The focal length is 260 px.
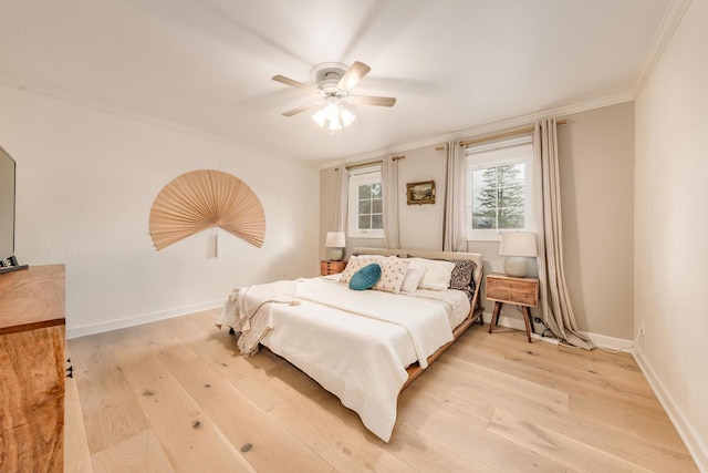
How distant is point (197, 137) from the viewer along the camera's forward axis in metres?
3.45

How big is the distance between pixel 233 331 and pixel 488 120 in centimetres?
372

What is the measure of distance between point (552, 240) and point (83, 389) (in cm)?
414

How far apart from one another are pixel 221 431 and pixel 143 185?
9.45 ft

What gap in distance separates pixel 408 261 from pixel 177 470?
239 centimetres

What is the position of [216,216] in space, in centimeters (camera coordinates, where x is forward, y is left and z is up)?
(362, 192, 28)

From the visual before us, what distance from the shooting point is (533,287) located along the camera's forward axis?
101 inches

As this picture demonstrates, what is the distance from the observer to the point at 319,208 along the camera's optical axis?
5.18 meters

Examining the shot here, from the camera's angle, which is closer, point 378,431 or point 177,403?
point 378,431

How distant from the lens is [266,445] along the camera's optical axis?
1374 mm

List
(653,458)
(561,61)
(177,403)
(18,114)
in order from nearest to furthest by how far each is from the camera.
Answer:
(653,458) → (177,403) → (561,61) → (18,114)

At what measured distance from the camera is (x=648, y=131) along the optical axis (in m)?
2.10

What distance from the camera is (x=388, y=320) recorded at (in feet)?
6.08

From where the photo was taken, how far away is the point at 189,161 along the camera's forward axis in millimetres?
3383

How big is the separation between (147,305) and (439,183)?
156 inches

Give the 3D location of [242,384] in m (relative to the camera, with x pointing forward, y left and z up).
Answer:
(1.90, 0.81, -1.08)

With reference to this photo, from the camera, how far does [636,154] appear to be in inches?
93.0

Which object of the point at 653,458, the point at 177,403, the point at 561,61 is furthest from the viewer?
the point at 561,61

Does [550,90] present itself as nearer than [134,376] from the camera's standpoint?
No

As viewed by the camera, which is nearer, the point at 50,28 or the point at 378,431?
the point at 378,431

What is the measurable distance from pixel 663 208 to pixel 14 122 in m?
5.31

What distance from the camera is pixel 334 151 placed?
425cm

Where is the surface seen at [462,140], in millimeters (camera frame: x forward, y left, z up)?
(3320, -1393, 1231)
